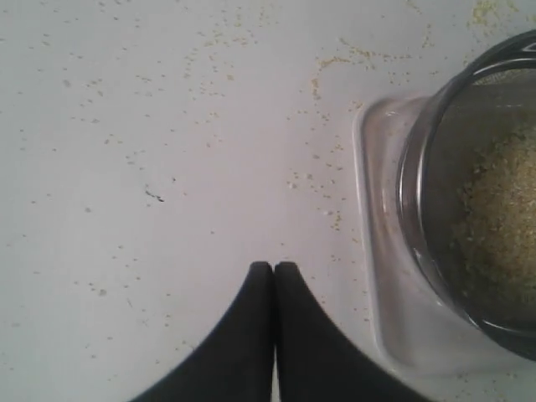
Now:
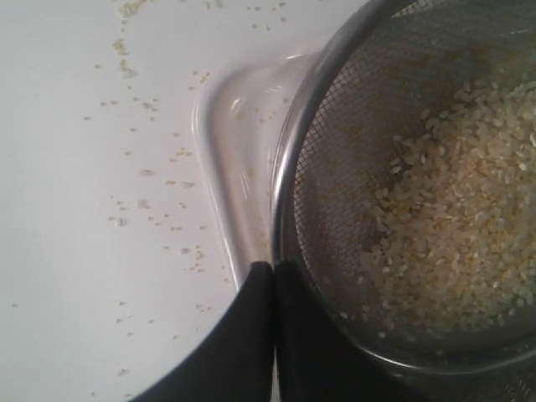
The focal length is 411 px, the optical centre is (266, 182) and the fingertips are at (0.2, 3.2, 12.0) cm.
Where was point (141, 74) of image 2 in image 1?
[323, 99]
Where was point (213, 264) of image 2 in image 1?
[346, 226]
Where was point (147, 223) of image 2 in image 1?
[309, 189]
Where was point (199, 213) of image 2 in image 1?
[343, 189]
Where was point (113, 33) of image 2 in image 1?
[312, 74]
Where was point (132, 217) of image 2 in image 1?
[301, 184]
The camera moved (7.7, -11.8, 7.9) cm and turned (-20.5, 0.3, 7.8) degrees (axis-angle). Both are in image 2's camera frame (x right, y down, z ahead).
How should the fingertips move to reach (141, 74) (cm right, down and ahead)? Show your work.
Same point in image 1: (323, 99)
Lens distortion: small
Corrected for the turn = (323, 99) rotated by (20.5, -0.3, -7.8) degrees = (305, -82)
Disparity in x = 305 - 141 = 164 px
Pixels from centre = 305 - 266 = 39 px
Depth = (focal length · move right - pixels from centre · move ahead) / disparity = (411 · 7.7 - 39 · 7.9) / 164 = (3164.7 - 308.1) / 164 = 2856.6 / 164 = 17.4 cm
Right of the camera = (x - centre x) · depth / focal length = (141 - 266) · 17.4 / 411 = -5.3 cm
Down from the camera = (y - centre y) · depth / focal length = (74 - 182) · 17.4 / 411 = -4.6 cm
Offset = (right, down, depth) - fingertips = (-5.3, -4.6, 17.4) - (0.2, 3.2, 12.0) = (-5.5, -7.8, 5.4) cm
Between the fingers? no
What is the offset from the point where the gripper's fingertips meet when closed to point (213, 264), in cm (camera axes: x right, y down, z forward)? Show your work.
Same point in image 1: (346, 226)
Lens distortion: small
Corrected for the turn = (346, 226) rotated by (20.5, -0.3, -7.8) degrees = (341, 65)
Disparity in y = 65 - 264 = -199 px
Pixels from centre = 65 - 182 = -117 px
Depth = (focal length · move down - pixels from centre · move ahead) / disparity = (411 · (-11.8) - (-117) · 7.9) / (-199) = (-4849.8 - (-924.3)) / (-199) = -3925.5 / (-199) = 19.7 cm
Right of the camera = (x - centre x) · depth / focal length = (213 - 266) · 19.7 / 411 = -2.5 cm
Down from the camera = (y - centre y) · depth / focal length = (264 - 182) · 19.7 / 411 = 3.9 cm
Offset = (right, down, depth) - fingertips = (-2.5, 3.9, 19.7) - (0.2, 3.2, 12.0) = (-2.7, 0.7, 7.7) cm
Between the fingers? no
